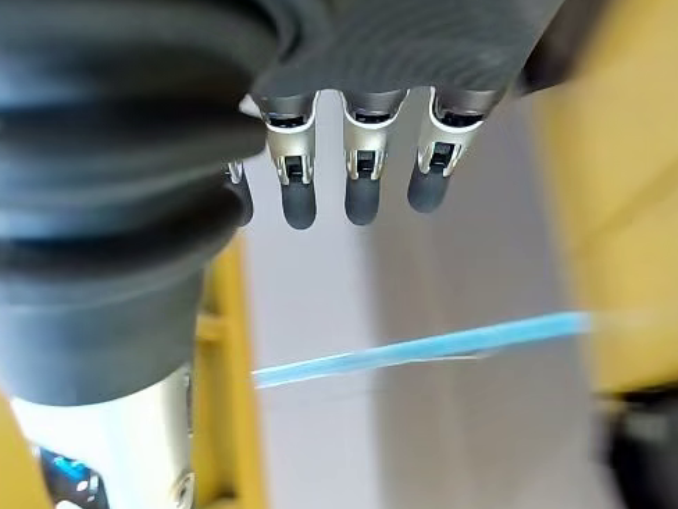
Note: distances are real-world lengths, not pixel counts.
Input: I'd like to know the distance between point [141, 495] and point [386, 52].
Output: Around 9.7 cm, point to point.
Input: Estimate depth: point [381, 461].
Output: Close to 74.5 cm.
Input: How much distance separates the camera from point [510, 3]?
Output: About 7.3 cm.
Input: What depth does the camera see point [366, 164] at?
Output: Looks like 17.4 cm.
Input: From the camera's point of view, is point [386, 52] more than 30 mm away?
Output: Yes
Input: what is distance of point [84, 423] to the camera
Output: 7.3 cm from the camera.
